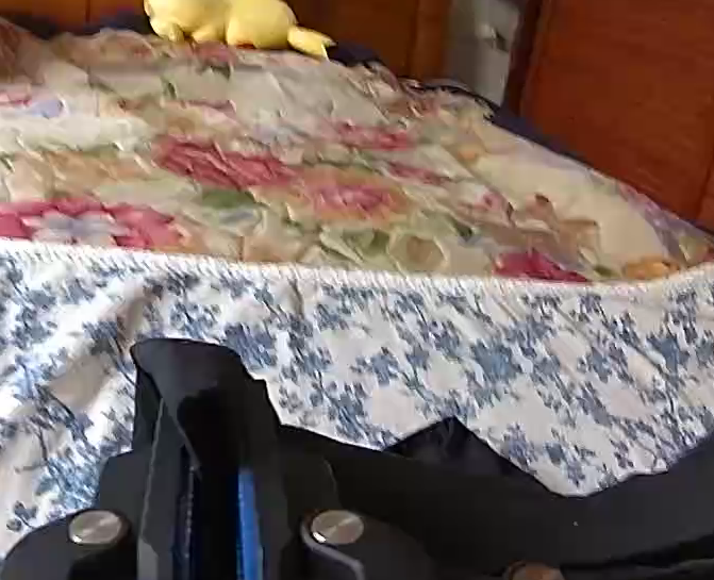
What's the camera depth reading for the yellow plush toy? Report lengths in cm. Answer in JSON.
Answer:
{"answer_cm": 147.9}
